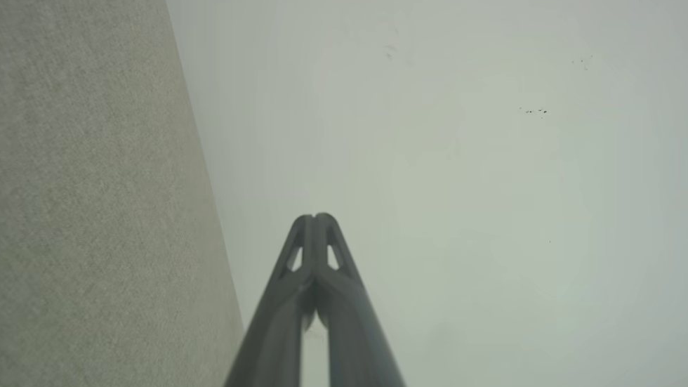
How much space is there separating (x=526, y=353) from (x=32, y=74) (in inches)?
41.29

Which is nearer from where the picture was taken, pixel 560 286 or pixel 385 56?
pixel 385 56

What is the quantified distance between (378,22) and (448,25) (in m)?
0.10

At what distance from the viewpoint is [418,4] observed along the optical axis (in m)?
0.49

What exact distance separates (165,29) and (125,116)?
112 millimetres

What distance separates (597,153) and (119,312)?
2.396 feet

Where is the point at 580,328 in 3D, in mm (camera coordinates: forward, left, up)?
(826, -571, -326)

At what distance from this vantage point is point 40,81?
15.4cm

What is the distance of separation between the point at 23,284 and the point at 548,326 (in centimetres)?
96.9

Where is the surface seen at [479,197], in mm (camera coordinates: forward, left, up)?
(664, -256, -7)

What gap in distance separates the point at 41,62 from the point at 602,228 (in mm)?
862

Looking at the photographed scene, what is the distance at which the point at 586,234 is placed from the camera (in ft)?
2.28

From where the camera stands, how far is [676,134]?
593 millimetres

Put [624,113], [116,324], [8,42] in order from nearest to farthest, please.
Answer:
[8,42], [116,324], [624,113]

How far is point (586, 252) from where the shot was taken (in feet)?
2.35

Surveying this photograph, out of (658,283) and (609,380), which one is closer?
(658,283)

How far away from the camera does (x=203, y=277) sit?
0.35 m

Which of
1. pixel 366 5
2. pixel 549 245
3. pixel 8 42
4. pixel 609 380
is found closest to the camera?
pixel 8 42

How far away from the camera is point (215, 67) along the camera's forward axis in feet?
1.71

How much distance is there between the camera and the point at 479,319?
81.0 cm

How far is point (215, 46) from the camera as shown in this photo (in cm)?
50.4

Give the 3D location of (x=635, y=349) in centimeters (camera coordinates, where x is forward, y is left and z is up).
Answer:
(87.1, -75.2, -40.2)

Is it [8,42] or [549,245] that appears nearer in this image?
[8,42]
